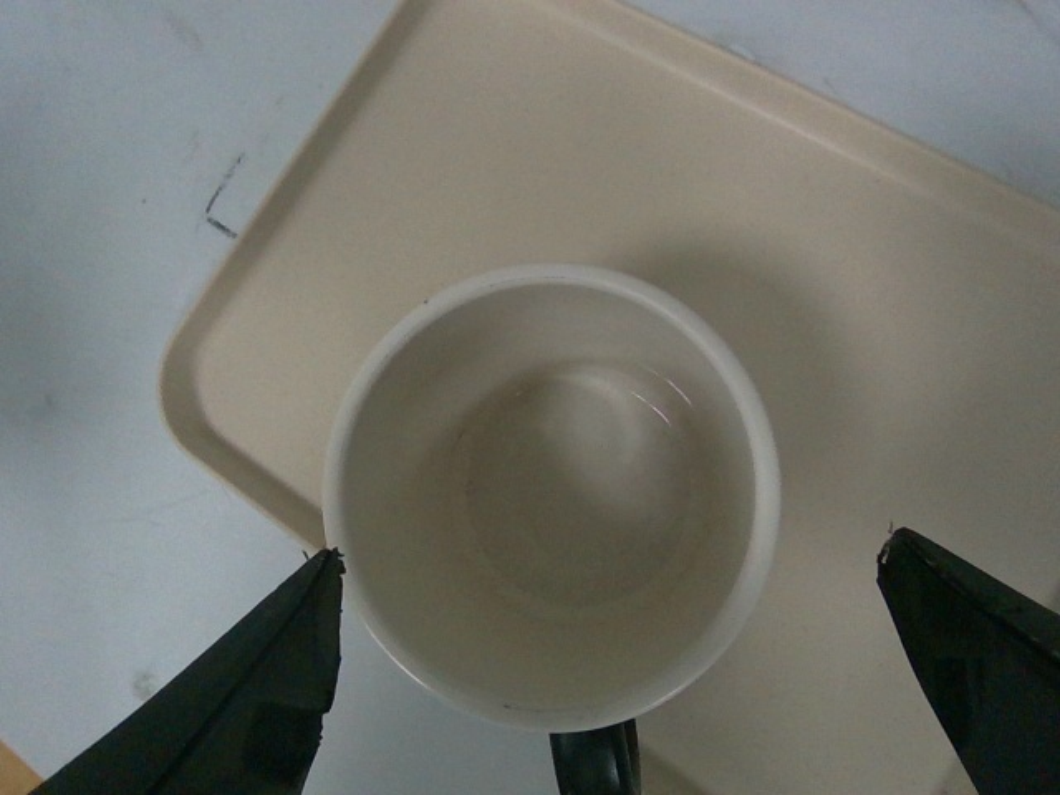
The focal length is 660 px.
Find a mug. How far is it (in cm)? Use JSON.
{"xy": [554, 479], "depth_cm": 21.5}
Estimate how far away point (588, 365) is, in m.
0.209
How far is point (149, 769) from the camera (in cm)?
6.1
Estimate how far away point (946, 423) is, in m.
0.203
